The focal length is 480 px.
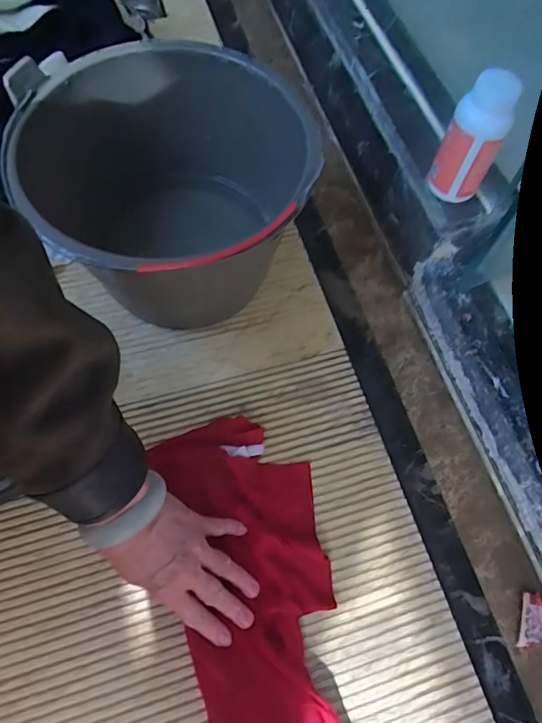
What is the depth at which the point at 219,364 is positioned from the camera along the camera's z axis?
51.3 cm

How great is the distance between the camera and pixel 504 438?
0.485m

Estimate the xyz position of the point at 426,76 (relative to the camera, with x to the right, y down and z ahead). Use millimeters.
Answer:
(231, -422, 705)

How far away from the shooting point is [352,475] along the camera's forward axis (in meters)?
0.476

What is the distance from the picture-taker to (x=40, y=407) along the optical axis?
259 mm

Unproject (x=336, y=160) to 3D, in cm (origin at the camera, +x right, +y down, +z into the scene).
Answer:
(9.7, -29.6, 70.0)

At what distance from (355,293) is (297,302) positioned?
8.8cm

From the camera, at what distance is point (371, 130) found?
60.9 cm

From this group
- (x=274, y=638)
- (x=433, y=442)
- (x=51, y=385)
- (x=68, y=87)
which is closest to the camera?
(x=51, y=385)

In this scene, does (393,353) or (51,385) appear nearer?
(51,385)

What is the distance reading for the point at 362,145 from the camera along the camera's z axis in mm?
639

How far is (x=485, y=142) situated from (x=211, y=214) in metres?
0.308

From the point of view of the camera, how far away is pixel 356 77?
0.601 meters

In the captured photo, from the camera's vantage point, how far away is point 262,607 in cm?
40.8

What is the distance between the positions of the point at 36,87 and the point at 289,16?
603 millimetres

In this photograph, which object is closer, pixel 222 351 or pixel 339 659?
pixel 339 659

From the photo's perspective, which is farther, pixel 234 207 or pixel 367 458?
pixel 234 207

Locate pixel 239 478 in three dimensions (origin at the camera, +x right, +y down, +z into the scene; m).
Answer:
(-0.029, 0.110, 0.446)

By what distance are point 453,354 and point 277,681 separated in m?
0.366

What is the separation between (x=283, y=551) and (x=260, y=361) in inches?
7.64

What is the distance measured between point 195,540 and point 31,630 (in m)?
0.172

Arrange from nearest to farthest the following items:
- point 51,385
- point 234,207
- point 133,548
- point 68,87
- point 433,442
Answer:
point 51,385 < point 133,548 < point 68,87 < point 433,442 < point 234,207

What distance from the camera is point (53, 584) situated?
0.415 metres
